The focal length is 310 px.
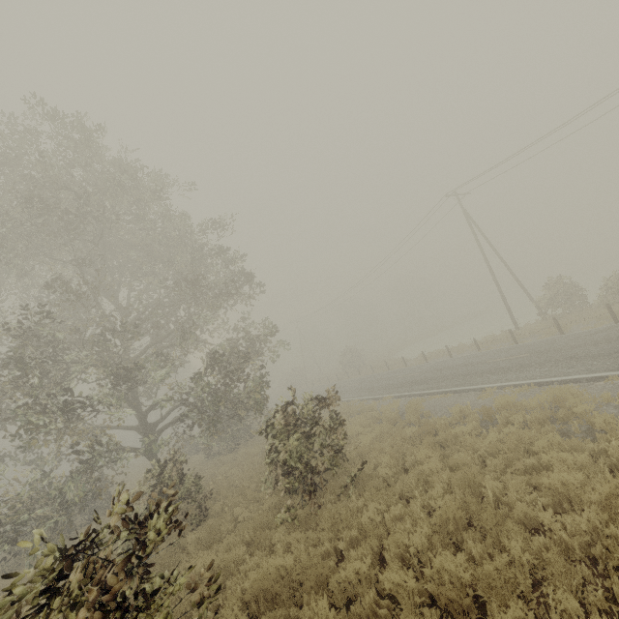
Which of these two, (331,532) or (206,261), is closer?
(331,532)

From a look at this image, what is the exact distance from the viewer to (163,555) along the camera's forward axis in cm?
838

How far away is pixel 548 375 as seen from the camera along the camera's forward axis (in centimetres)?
1111

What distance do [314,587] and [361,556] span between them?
1.04 meters

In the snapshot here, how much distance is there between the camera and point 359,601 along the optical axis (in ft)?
16.3

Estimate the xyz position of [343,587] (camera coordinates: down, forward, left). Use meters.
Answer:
(5.04, 5.61, -0.62)

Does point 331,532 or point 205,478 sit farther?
point 205,478

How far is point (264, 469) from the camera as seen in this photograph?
42.2ft

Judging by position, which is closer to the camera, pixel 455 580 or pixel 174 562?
pixel 455 580

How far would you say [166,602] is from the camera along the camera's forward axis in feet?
11.0

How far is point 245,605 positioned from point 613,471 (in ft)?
24.6

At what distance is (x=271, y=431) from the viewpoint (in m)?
9.03

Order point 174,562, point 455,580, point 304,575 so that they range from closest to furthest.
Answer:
point 455,580 < point 304,575 < point 174,562

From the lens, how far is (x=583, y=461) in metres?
5.59

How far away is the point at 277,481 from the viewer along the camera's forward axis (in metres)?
9.67

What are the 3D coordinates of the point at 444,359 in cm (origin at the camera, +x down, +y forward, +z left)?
(395, 2452, -1069)

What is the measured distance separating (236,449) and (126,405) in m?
7.30

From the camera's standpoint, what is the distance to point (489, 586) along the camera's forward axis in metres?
4.16

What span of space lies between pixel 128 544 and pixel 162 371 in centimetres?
548

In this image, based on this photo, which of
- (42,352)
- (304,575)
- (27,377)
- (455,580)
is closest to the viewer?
(455,580)

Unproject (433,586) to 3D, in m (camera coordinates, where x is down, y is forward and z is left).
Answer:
(4.04, 4.51, -1.81)

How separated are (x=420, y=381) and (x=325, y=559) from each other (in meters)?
13.5

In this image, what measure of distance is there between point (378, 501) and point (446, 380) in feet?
34.6
